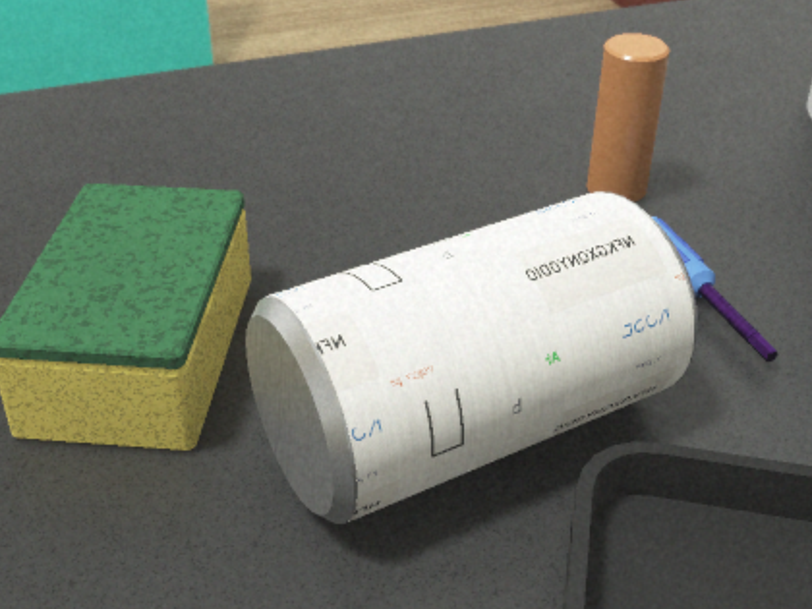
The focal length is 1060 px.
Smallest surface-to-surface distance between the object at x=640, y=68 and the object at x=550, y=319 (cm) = 8.1
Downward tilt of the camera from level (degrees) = 38
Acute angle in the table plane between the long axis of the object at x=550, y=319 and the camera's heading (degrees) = 60
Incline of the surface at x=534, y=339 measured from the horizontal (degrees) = 51
